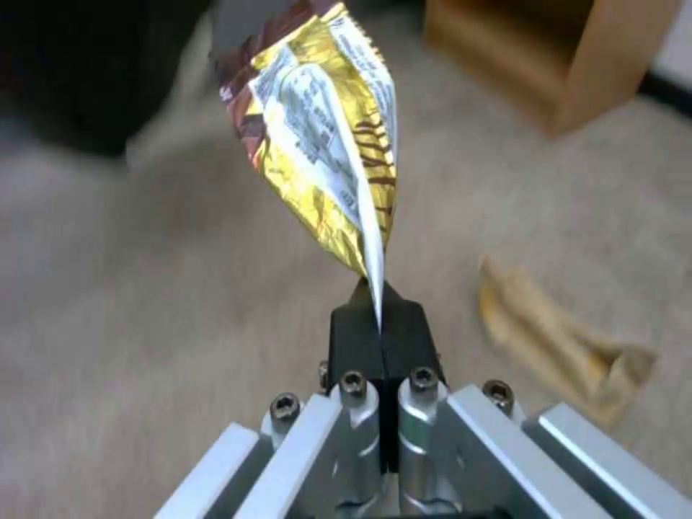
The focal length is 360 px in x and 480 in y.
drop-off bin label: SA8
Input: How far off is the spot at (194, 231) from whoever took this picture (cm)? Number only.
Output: 55.3
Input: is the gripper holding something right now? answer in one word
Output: yes
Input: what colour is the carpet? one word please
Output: beige
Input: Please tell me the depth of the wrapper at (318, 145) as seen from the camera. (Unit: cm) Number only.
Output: 13.5
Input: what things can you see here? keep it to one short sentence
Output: a shiny wrapper held in a gripper, a crumpled tan item on the carpet, a wooden piece of furniture and a dark object.
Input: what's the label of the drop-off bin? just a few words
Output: bin SA8
